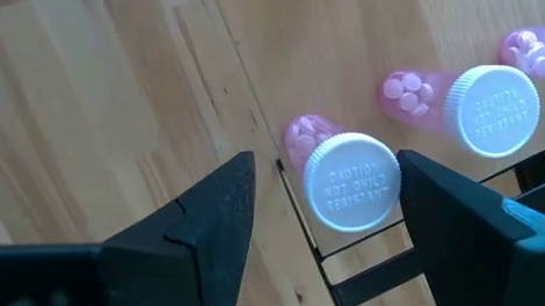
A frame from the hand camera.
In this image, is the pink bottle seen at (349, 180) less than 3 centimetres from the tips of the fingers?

yes

